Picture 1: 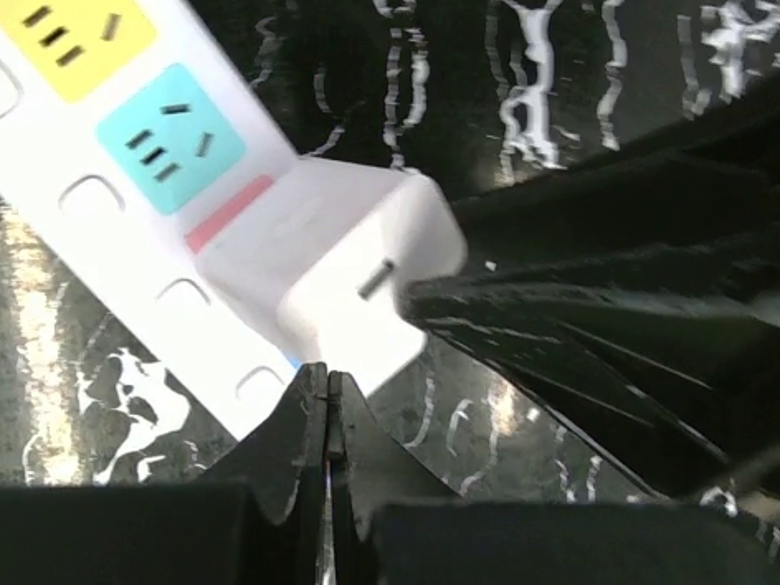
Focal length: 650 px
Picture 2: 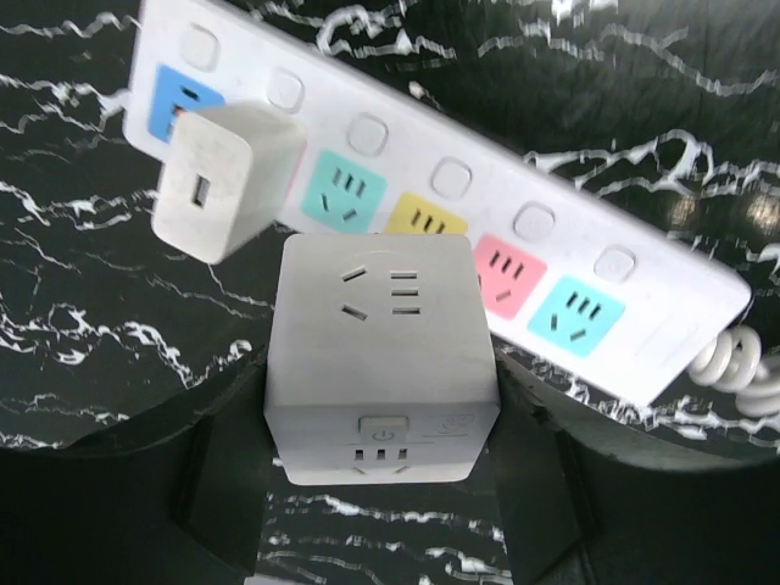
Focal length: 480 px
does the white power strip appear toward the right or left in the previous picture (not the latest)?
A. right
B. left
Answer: B
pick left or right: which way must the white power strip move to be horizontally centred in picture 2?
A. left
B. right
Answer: A
